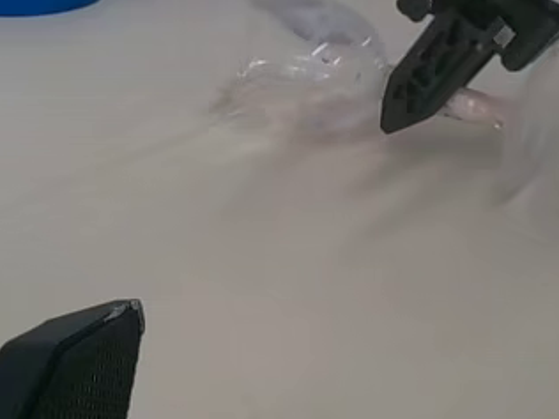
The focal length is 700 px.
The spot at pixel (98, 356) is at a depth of 8.6 cm.
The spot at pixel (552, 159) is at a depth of 33.1 cm.
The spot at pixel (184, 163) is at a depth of 34.6 cm.
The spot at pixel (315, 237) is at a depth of 28.5 cm.
